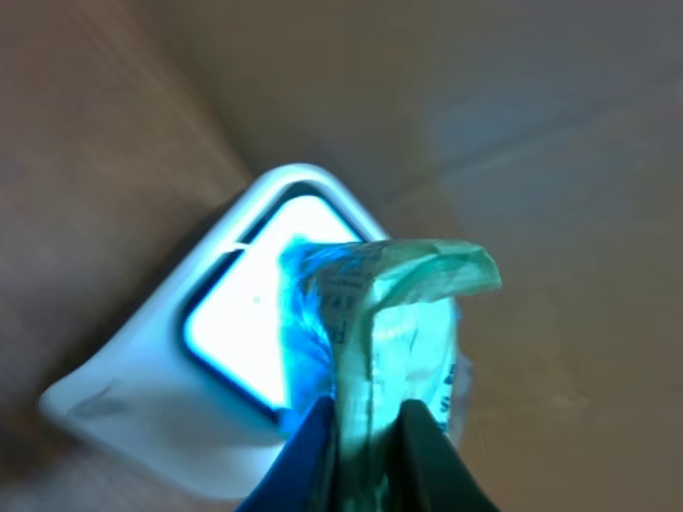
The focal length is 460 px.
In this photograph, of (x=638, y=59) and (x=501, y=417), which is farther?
(x=501, y=417)

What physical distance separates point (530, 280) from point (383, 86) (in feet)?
0.391

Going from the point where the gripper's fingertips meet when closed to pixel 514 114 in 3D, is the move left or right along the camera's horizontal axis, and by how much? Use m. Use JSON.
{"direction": "right", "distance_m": 0.066}

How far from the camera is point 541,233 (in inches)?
8.18

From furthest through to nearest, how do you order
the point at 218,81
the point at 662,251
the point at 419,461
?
the point at 218,81, the point at 662,251, the point at 419,461

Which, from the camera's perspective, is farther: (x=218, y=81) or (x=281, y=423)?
(x=218, y=81)

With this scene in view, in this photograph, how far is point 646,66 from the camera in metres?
0.156

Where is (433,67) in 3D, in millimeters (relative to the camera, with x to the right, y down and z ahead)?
(41, -83, 200)

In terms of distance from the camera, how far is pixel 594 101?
17.1cm

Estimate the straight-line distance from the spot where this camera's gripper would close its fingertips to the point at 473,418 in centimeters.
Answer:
22.4

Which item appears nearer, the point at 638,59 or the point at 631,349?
the point at 638,59

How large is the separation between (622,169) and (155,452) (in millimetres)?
213

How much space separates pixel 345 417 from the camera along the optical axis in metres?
0.080

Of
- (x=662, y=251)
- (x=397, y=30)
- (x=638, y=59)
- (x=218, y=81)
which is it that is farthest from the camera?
(x=218, y=81)

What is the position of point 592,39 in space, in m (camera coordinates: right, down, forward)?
(0.093, -0.081, 0.162)

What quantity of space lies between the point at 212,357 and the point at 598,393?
0.644 feet

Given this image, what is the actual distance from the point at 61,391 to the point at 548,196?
8.04 inches

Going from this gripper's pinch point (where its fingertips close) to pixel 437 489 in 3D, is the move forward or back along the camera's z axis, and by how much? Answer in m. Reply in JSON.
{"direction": "back", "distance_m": 0.036}

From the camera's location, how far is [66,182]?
0.700 ft

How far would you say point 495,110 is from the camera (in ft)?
0.635

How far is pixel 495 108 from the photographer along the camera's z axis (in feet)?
0.634

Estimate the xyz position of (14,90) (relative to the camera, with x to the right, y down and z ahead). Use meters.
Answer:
(-0.140, -0.072, 0.211)

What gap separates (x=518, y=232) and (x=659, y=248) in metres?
0.059

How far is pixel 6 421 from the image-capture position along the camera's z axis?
177 mm

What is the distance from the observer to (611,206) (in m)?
0.185

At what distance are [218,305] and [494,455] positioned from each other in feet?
0.747

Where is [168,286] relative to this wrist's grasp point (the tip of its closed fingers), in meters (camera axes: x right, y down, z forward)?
(-0.066, -0.024, 0.066)
